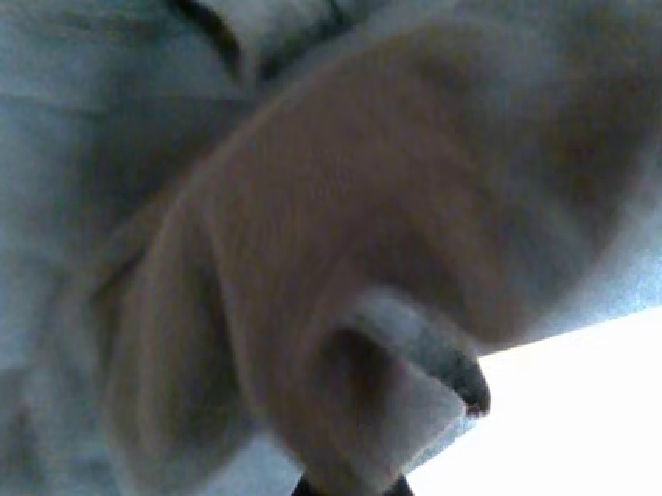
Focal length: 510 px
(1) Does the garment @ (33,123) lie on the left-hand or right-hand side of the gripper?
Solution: left
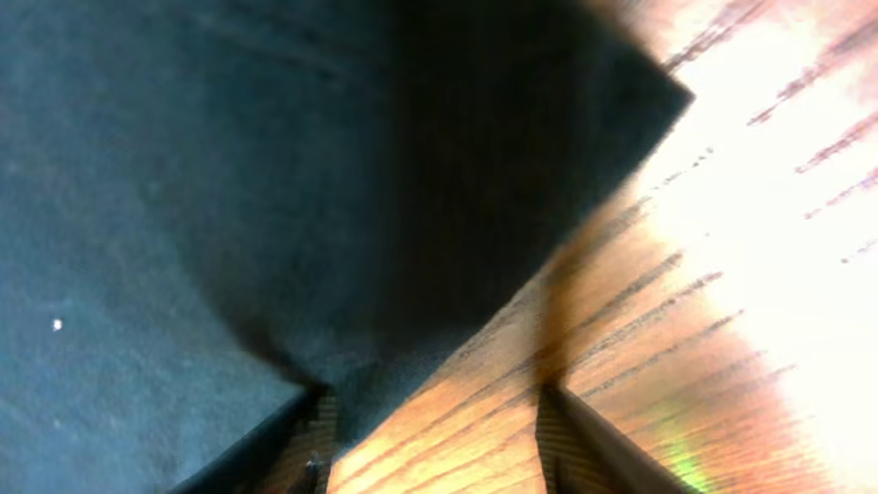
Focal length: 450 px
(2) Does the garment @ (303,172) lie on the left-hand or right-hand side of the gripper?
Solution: left
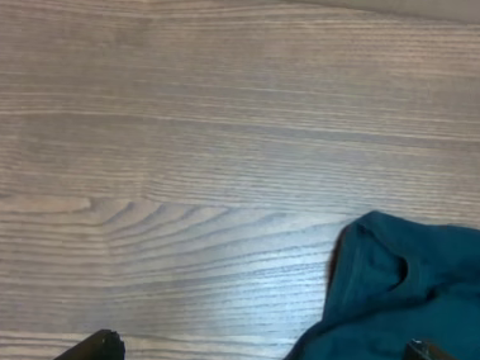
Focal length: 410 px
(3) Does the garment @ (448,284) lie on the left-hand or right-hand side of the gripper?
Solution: right
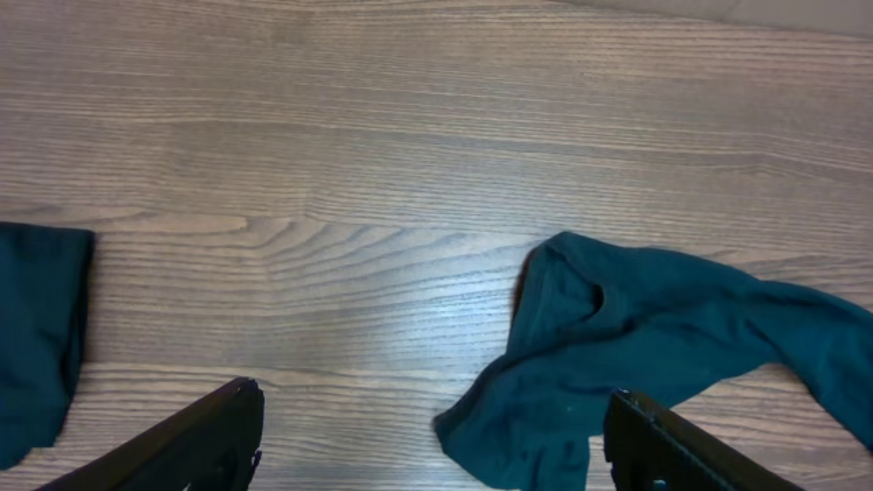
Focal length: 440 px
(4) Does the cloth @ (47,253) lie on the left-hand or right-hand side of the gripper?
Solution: left
